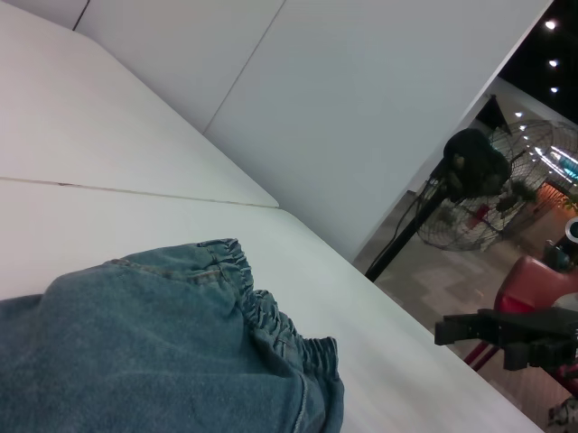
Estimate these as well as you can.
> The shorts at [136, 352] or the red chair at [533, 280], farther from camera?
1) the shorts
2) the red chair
2
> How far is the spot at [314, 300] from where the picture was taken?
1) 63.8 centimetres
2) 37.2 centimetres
1
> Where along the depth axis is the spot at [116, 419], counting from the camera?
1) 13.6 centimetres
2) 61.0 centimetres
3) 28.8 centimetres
3
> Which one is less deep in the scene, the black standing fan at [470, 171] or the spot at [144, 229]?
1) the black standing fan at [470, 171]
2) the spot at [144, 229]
2
